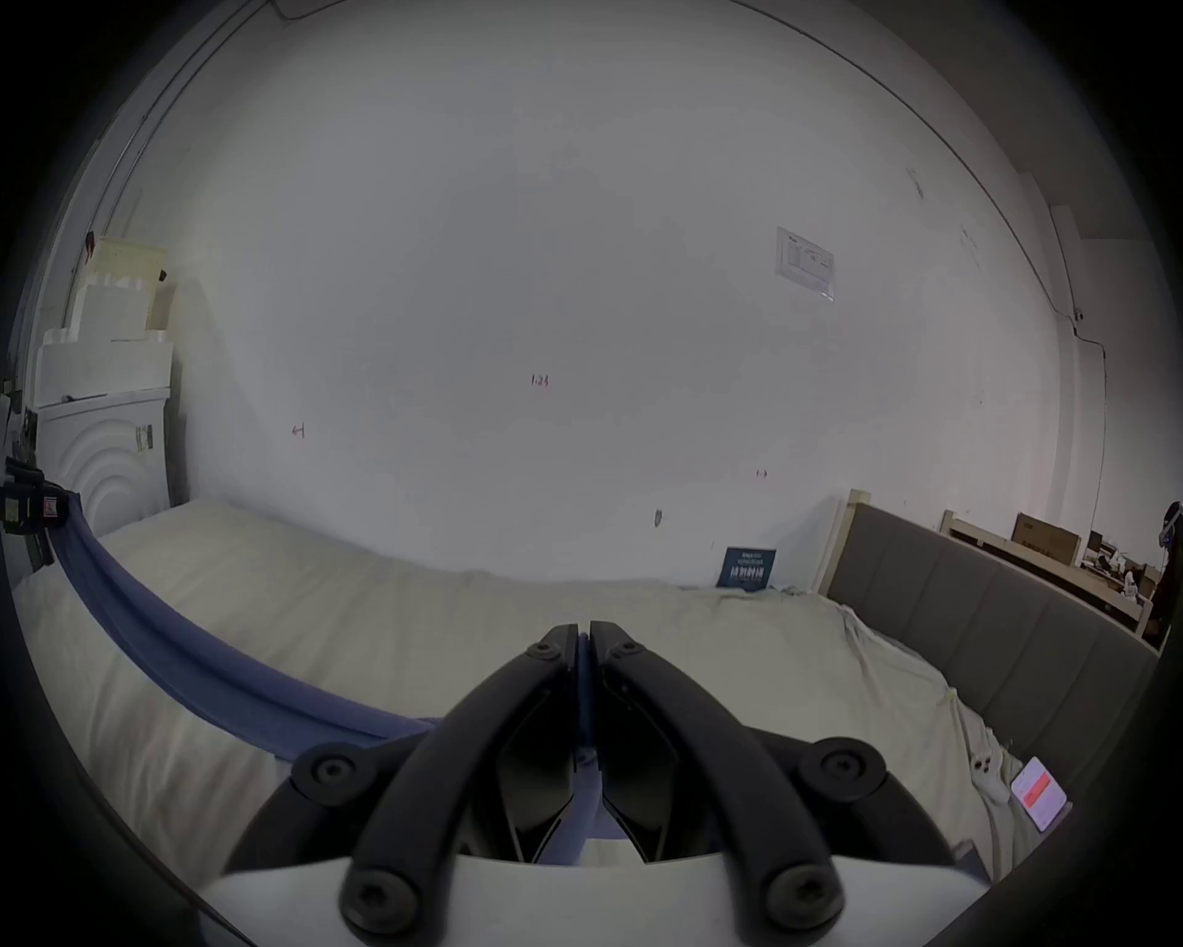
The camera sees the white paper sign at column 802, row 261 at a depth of 76 cm.
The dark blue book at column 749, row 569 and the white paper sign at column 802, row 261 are 91 cm apart.
